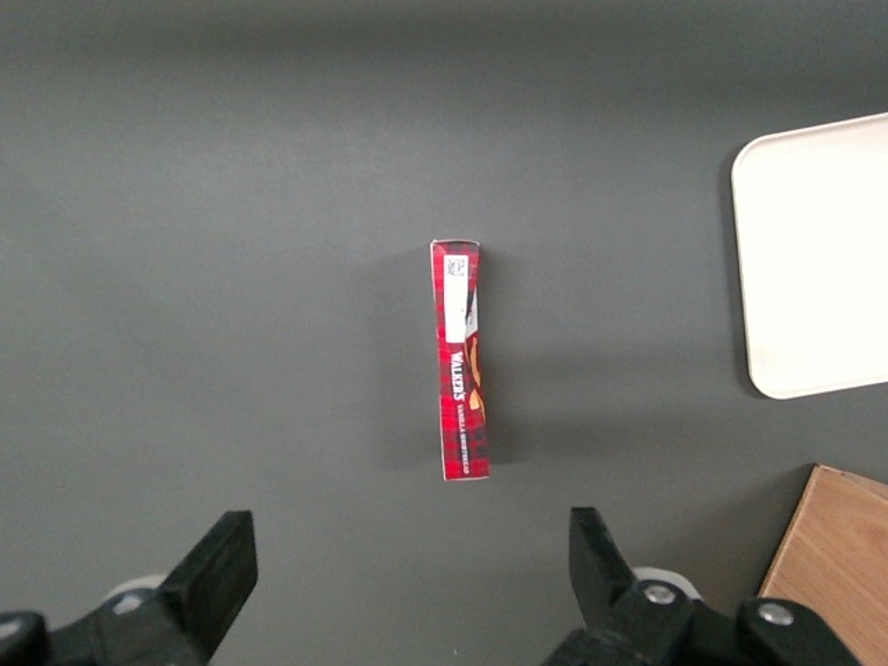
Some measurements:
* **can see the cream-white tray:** Yes
